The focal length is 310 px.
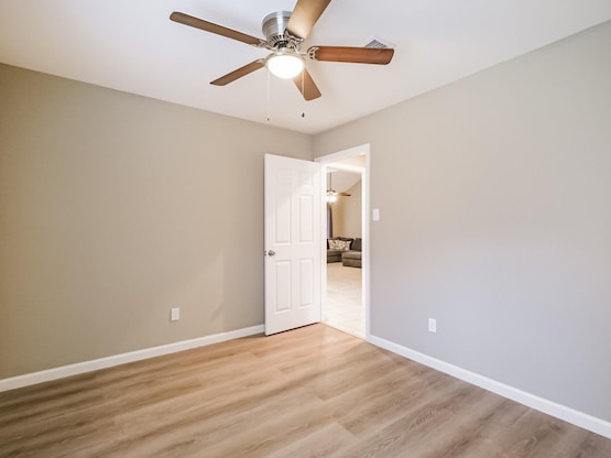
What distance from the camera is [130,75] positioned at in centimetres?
249

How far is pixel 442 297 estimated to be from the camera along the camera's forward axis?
8.84 ft

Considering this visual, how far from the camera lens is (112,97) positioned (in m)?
2.74

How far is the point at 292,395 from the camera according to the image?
228 cm

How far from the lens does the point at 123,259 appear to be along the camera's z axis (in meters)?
2.80

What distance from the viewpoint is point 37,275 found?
243cm

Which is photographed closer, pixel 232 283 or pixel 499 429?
pixel 499 429

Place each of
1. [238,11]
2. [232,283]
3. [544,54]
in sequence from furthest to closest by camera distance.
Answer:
[232,283], [544,54], [238,11]

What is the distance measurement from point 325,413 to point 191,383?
3.64 ft

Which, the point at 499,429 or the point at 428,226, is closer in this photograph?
the point at 499,429

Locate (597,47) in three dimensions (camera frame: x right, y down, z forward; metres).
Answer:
(1.77, -1.10, 1.89)

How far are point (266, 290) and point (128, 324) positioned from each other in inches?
54.2

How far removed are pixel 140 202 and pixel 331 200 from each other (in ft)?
23.4

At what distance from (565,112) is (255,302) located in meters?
3.18

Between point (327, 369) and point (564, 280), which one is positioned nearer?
point (564, 280)

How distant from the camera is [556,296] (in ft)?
6.75

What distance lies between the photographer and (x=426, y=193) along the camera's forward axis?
2821mm

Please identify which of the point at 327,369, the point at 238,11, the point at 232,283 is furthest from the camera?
the point at 232,283

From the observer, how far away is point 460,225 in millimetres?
2570

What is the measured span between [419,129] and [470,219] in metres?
0.96

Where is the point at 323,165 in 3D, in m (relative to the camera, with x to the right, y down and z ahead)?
(0.23, -0.83, 4.04)

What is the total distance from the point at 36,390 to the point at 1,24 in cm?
251

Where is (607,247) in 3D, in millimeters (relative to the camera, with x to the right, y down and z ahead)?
(1800, 108, 1860)
